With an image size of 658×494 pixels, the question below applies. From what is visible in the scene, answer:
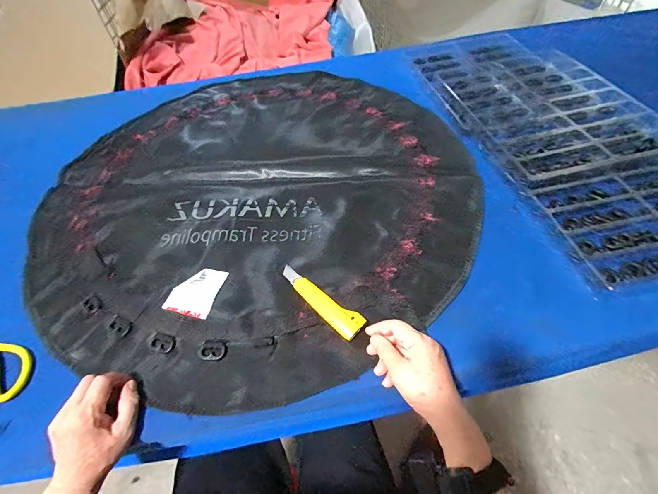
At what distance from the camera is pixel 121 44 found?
1.458 m

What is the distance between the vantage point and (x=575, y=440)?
37.55 inches

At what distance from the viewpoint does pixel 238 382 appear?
0.452 meters

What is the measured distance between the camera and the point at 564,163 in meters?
0.597

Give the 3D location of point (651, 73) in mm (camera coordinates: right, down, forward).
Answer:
(901, -484, 892)

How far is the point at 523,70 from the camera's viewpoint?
2.674 ft

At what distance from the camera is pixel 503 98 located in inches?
29.36

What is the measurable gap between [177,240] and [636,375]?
1.388 metres

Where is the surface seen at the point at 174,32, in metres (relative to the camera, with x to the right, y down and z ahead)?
(-0.819, -1.135, 1.692)

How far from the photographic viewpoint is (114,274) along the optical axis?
23.11 inches

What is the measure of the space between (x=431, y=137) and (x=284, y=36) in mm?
1453

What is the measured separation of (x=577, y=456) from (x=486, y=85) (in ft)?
3.545

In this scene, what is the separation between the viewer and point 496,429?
98.9 centimetres

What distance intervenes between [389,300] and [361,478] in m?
0.326

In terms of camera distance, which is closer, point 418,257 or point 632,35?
point 418,257

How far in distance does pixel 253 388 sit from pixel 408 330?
0.755 ft

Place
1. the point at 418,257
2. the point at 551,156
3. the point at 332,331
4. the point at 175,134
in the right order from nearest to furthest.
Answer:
the point at 332,331 < the point at 418,257 < the point at 551,156 < the point at 175,134

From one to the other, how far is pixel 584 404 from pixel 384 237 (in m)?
0.953

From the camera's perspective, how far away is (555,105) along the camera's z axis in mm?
708

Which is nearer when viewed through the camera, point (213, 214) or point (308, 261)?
point (308, 261)

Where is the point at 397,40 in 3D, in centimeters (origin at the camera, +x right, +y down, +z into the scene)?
(35.6, -107.3, 165.9)

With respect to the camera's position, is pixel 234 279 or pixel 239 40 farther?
pixel 239 40

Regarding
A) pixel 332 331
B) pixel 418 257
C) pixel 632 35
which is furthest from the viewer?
pixel 632 35
